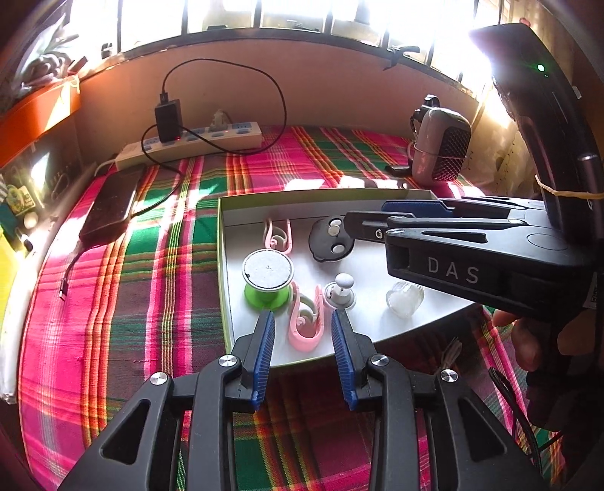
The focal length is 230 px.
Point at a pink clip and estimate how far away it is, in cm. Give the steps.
Pixel: (307, 323)
Edges: (290, 316), (323, 318)
Apparent size = sqrt((323 - 290)^2 + (318 - 316)^2) = 33 px
Actual size ≈ 2.2 cm
Depth = focal length * actual size / apparent size = 230 * 2.2 / 33 = 15.3 cm
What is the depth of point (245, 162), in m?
0.309
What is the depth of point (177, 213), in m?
0.226
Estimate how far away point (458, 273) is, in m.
0.063
